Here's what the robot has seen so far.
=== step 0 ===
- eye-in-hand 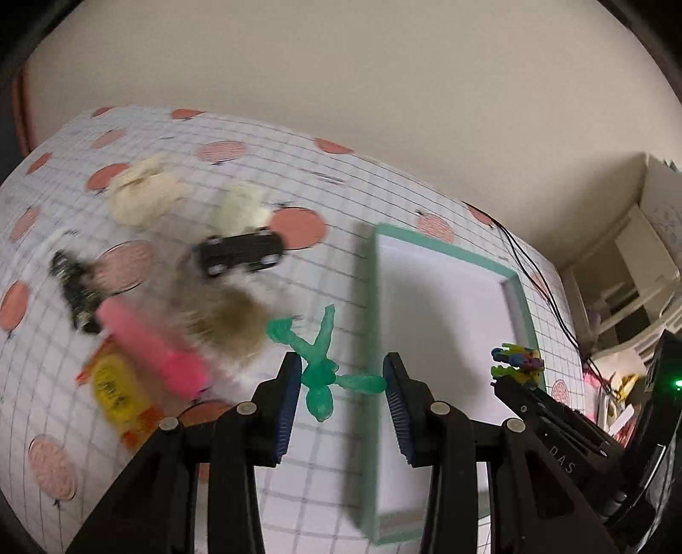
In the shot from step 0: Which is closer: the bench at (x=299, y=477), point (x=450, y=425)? point (x=450, y=425)
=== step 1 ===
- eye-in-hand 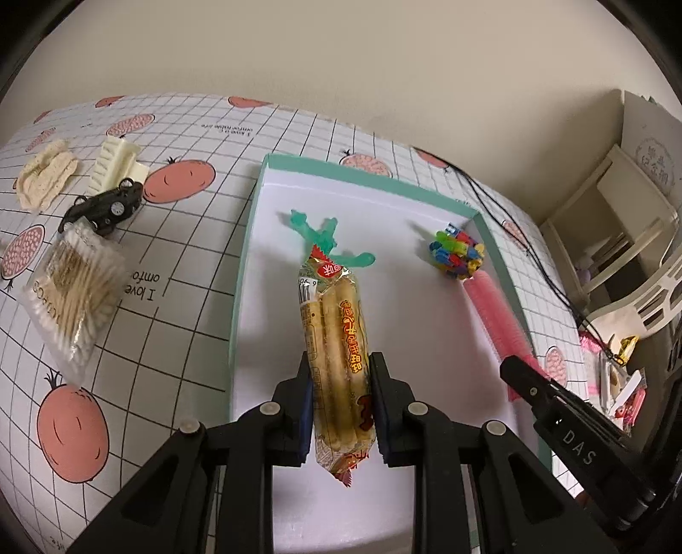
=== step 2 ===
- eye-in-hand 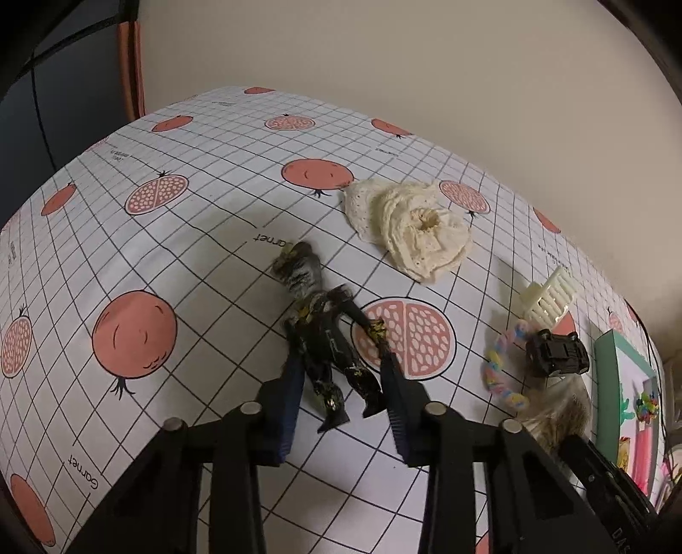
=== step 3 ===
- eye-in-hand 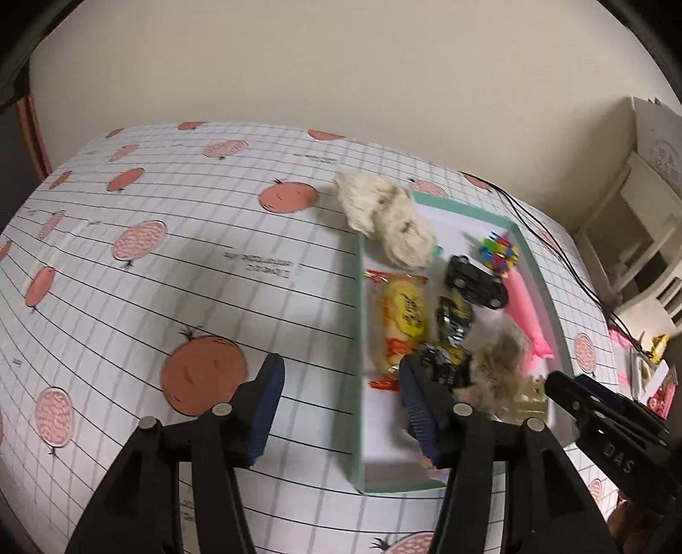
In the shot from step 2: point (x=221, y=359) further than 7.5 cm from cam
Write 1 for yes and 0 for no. 1
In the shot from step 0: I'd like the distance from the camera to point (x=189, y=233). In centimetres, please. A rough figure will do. 23 cm
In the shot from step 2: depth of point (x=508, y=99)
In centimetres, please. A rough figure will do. 26 cm
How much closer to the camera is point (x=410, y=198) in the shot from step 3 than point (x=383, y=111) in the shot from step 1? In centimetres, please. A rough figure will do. 11 cm
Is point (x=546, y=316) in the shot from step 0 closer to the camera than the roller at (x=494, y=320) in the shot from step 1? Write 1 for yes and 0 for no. 0
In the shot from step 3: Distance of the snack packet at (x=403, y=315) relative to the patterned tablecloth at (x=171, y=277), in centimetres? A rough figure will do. 21 cm
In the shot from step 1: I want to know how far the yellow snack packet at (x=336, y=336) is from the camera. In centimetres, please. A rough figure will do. 10 cm
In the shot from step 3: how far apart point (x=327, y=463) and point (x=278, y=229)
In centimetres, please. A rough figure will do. 22 cm
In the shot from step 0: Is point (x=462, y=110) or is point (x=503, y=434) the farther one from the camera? point (x=462, y=110)
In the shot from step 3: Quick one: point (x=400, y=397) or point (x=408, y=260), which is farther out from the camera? point (x=408, y=260)
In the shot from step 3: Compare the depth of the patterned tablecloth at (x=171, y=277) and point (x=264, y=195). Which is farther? point (x=264, y=195)
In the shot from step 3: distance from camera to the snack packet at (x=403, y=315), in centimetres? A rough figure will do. 19 cm
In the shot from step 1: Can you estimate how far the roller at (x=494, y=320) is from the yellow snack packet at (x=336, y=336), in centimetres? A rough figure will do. 14 cm
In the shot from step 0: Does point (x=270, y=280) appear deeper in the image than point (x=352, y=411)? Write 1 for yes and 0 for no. 1
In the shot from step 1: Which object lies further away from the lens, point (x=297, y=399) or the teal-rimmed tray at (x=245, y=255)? the teal-rimmed tray at (x=245, y=255)
